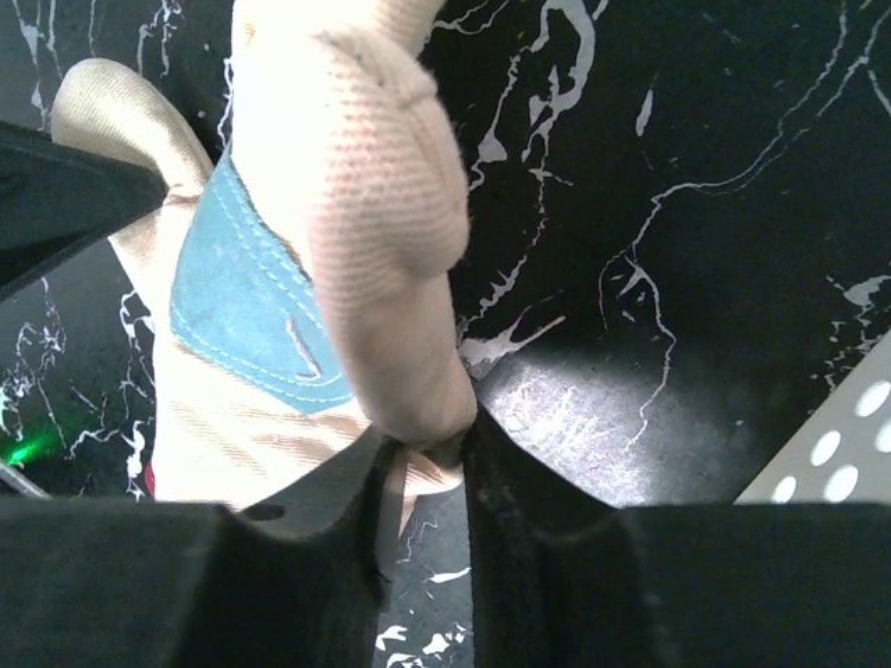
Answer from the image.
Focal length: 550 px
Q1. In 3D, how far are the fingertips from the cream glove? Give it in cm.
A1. about 5.4cm

